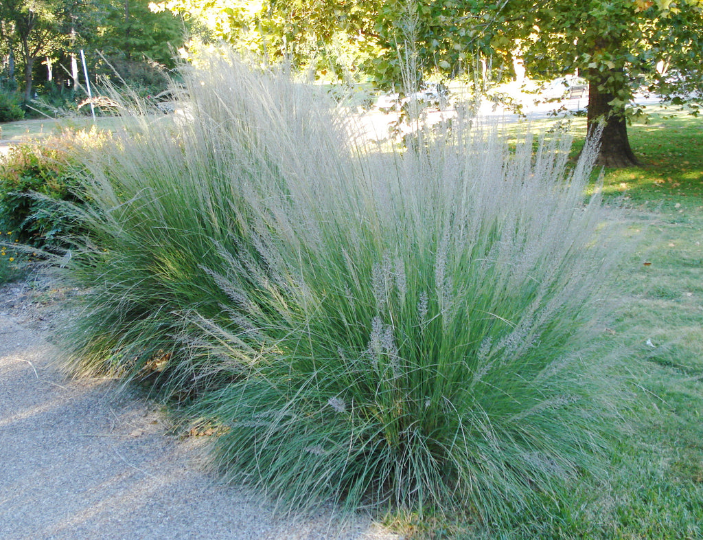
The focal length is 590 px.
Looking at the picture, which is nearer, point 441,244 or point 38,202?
point 441,244

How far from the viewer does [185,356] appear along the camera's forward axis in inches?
151

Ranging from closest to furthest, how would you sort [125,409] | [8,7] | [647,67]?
[125,409]
[647,67]
[8,7]

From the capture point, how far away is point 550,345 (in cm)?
298

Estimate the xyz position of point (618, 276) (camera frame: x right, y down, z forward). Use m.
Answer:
(1.68, 0.04, 3.71)

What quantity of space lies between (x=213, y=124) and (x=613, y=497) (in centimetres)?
347

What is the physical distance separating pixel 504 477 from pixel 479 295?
0.85 meters

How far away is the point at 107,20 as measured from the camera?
1474 inches

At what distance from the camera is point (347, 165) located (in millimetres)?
3336

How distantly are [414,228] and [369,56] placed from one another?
20.0 ft

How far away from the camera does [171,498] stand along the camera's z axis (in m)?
2.98

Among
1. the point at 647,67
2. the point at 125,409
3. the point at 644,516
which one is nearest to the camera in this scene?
the point at 644,516

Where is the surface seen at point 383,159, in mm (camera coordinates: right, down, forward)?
(183, -636, 3379)

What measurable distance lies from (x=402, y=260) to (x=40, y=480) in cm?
228

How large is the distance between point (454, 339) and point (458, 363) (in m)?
0.11

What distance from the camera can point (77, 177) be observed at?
528 cm

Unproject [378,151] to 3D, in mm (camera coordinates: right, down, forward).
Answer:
(157, -684, 3402)

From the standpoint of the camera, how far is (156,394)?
417 cm

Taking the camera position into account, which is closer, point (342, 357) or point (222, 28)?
point (342, 357)

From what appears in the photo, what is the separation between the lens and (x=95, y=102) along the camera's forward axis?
486cm

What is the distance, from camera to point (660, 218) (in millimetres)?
7934

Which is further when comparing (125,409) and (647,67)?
(647,67)

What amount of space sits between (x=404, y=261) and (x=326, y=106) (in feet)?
5.85
